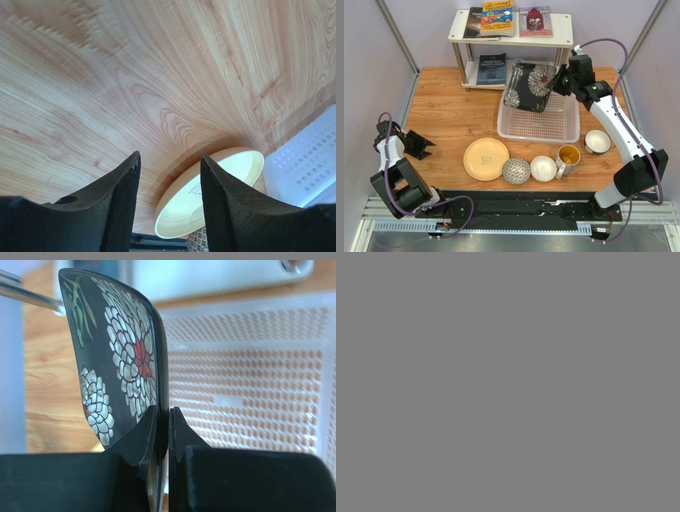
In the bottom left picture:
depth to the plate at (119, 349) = 15.6 cm
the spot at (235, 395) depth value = 38.0 cm
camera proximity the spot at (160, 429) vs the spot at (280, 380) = the spot at (160, 429)
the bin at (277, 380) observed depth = 34.9 cm
